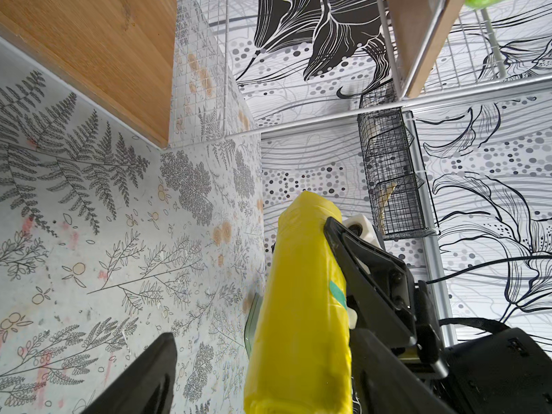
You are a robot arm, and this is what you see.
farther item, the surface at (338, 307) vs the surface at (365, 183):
The surface at (365, 183).
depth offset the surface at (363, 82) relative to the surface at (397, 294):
47.9 cm.
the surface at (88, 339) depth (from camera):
15.6 cm.
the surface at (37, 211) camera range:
13.2 cm.
